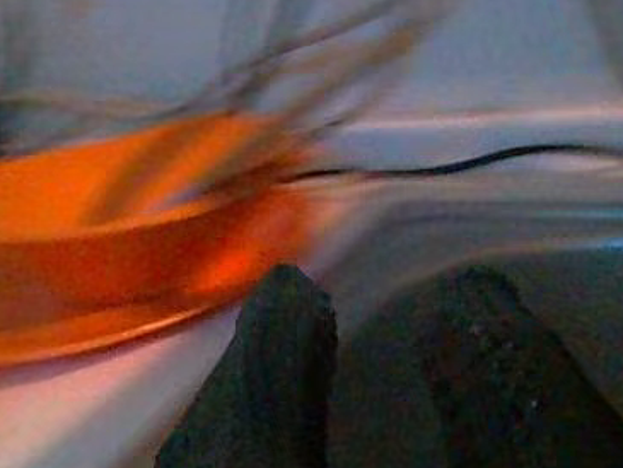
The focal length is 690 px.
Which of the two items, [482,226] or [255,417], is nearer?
[255,417]

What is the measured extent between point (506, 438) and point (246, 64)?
0.437m

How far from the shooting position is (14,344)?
0.305 metres

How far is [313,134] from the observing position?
0.493m

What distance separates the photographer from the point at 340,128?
19.01 inches

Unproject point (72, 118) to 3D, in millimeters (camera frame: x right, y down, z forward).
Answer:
(-203, -98, 588)

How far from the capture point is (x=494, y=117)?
0.440 m

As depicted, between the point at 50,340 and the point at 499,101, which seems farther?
the point at 499,101

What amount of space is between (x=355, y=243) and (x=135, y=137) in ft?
0.527

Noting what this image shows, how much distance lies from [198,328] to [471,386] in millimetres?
247

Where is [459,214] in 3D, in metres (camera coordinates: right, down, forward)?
(0.084, -0.011, 0.385)

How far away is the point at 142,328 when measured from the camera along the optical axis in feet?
1.011

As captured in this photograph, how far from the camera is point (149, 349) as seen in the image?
11.98 inches

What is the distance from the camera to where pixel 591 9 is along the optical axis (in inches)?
15.18

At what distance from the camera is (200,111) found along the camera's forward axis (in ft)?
1.660

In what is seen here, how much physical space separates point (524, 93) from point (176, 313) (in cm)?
25.7

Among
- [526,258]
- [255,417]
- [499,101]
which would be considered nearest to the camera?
[255,417]
